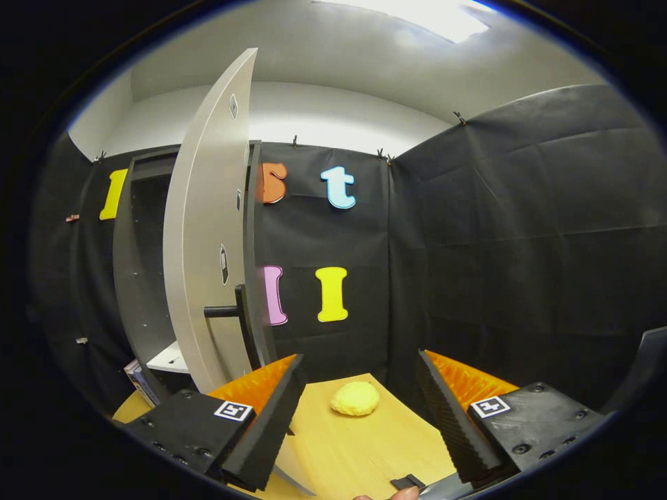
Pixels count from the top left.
Input: For the spot at x=377, y=219 and the spot at x=416, y=415, how much farther from the camera is the first? I need it in millimetres.
Output: 643 millimeters.
Input: Between the spot at x=438, y=210 and the spot at x=319, y=195, which is at greater depth?
Output: The spot at x=319, y=195.
Input: does the spot at x=444, y=239 sit closer to the lens than the spot at x=521, y=361 does
Yes or no?
Output: No.
Input: distance camera the spot at x=468, y=155
I need it in millimetres.
Output: 614 millimeters.
Input: Determine the distance from the spot at x=377, y=219 to the spot at x=468, y=155. I need it in millimetres.
Output: 569 millimeters.
